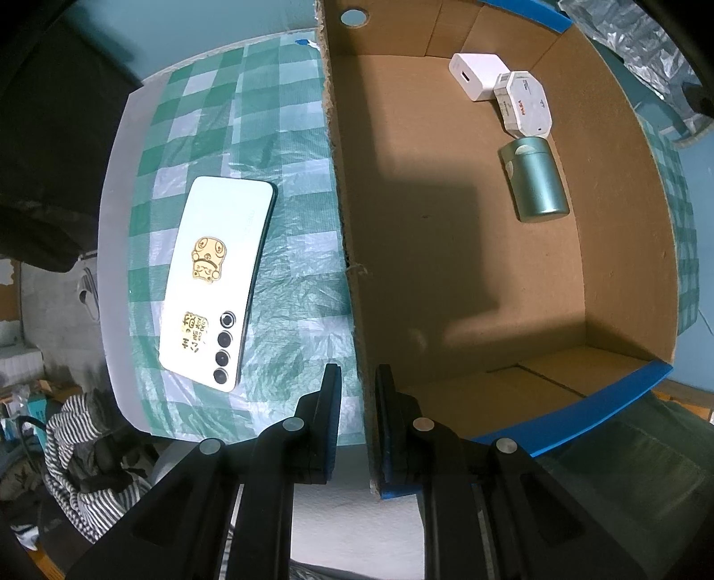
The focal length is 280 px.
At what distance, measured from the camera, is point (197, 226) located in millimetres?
179

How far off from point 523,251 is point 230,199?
0.762 feet

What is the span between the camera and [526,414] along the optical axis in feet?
0.37

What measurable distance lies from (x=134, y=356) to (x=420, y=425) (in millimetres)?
246

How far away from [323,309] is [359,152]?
0.12 m

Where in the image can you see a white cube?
[475,76]

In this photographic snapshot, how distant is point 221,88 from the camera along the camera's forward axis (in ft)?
0.58

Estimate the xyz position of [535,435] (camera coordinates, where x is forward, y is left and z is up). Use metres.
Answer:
(0.089, -0.078, -0.059)

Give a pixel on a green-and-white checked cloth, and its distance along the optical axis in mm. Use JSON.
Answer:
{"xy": [286, 147], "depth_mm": 182}

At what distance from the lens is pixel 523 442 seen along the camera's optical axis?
8.7cm

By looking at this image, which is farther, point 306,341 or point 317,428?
point 306,341

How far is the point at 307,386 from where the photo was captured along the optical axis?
0.19 m

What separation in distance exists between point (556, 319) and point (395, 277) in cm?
15.2

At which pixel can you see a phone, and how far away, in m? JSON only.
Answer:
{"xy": [219, 277], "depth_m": 0.181}

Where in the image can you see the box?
(344, 179)

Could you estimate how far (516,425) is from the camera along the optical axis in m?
0.10

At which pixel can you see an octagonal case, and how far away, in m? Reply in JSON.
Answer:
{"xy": [529, 105], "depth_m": 0.151}

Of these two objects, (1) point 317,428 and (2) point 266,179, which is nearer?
(1) point 317,428

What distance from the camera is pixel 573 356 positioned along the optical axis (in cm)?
17.2

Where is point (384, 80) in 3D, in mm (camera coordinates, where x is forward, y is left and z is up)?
(180, -25, 190)

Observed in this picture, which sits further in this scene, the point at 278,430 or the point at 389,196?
the point at 389,196

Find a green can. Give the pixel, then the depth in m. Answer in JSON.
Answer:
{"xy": [536, 179], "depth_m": 0.152}

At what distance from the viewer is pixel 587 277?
0.19 m
